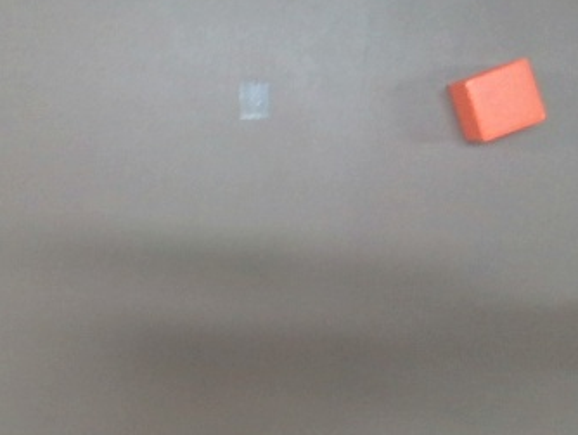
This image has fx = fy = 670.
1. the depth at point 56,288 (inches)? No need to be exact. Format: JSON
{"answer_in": 23}
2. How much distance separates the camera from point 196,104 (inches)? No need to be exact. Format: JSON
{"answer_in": 22}
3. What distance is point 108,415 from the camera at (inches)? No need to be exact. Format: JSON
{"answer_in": 23}
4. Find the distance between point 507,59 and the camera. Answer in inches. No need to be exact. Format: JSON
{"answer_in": 23}
